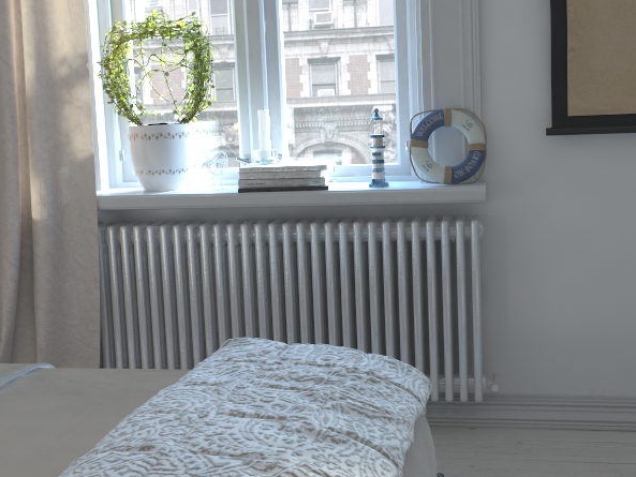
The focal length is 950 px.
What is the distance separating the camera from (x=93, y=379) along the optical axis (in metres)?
1.70

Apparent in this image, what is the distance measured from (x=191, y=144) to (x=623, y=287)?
55.0 inches

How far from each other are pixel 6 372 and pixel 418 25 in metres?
1.67

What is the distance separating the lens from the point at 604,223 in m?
2.83

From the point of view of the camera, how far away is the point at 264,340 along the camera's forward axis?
1687 mm

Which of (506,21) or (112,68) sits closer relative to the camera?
(506,21)

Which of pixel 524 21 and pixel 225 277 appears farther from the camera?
pixel 225 277

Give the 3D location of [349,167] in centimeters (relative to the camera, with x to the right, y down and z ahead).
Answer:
(10, -23, 305)

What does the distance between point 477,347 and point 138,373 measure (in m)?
1.33

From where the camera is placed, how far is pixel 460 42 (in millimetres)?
2805

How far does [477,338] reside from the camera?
110 inches

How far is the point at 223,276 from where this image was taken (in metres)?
2.97

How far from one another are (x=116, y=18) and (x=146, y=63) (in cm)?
18

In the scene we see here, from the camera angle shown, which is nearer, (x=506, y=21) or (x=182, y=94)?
(x=506, y=21)

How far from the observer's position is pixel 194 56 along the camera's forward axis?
2.96 meters

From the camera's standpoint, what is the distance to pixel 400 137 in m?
3.00

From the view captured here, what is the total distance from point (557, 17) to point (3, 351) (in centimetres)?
192

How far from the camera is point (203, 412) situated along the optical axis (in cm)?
129

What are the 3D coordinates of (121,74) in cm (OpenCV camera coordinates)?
(-65, -55, 315)

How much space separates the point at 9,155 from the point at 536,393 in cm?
176

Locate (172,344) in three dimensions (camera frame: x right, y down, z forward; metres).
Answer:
(-0.46, 0.33, 3.00)
